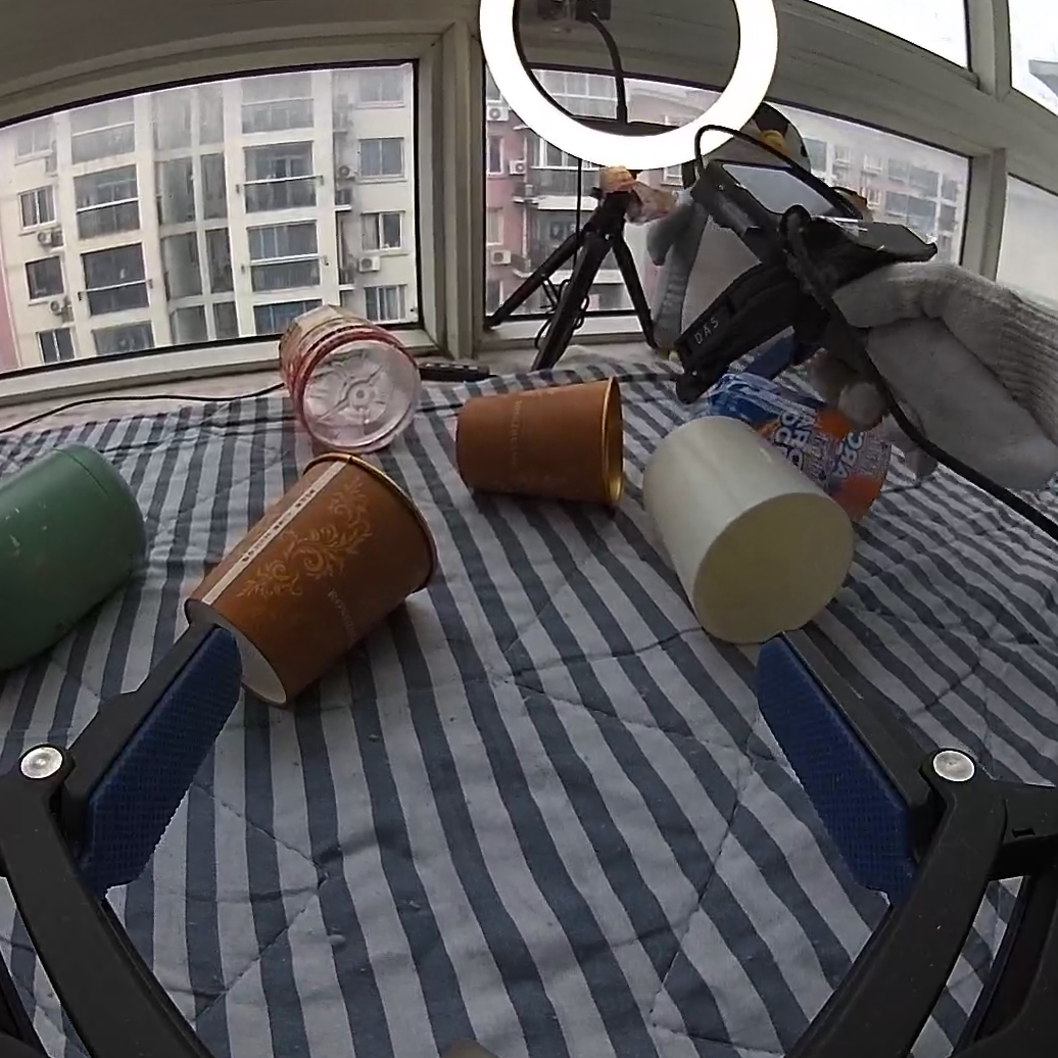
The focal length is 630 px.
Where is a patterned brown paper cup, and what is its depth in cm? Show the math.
Pixel: (345, 545)
Opposite edges: (261, 517), (365, 634)
Size in pixels = sqrt((365 - 261)**2 + (634 - 517)**2) = 157 px
True size ~ 5.9 cm
Distance from the camera = focal length * true size / size in pixels = 630 * 5.9 / 157 = 23.7 cm
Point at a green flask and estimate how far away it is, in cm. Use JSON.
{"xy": [22, 559], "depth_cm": 20.5}
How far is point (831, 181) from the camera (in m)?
0.736
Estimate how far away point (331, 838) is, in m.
0.163
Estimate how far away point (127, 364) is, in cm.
59.1
